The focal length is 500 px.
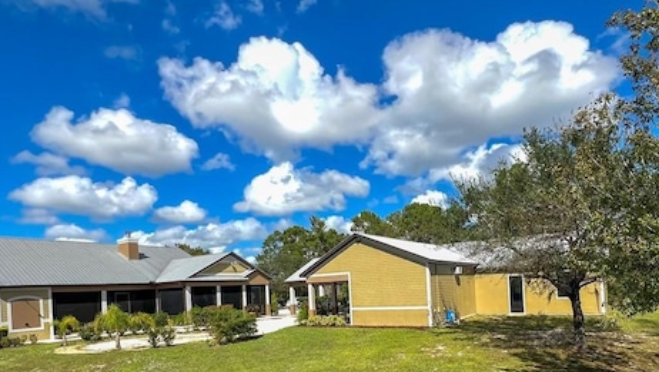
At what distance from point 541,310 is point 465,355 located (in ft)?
43.8

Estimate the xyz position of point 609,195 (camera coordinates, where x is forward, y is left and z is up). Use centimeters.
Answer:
(931, -520, -20)

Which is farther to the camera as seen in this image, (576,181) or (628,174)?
(576,181)

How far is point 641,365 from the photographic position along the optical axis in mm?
12691

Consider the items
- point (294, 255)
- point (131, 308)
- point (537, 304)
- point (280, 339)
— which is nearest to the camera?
point (280, 339)

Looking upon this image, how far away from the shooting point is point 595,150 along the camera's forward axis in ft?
34.1

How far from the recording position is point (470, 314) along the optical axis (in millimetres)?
26200

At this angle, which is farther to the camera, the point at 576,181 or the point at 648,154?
the point at 576,181

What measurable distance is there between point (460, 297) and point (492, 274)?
3103mm

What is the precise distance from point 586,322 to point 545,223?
9.40 m

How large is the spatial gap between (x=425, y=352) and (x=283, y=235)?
55.7 m

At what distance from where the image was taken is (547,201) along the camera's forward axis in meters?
14.6

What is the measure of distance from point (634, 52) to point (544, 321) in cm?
1654

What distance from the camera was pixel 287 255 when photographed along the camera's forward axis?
6270 cm

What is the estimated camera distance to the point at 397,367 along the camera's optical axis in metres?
13.3

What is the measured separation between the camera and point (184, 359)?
16.7m

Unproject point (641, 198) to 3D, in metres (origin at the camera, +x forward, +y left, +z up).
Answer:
(8.92, -5.53, -0.24)

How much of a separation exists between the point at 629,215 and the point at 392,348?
9516 mm

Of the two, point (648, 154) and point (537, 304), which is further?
point (537, 304)

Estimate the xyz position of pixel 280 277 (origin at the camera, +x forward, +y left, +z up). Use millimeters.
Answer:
(58169, 5848, -10875)

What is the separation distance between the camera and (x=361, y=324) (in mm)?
23151

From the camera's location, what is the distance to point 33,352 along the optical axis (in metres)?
20.6

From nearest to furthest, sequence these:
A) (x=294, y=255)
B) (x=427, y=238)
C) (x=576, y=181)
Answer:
1. (x=576, y=181)
2. (x=427, y=238)
3. (x=294, y=255)
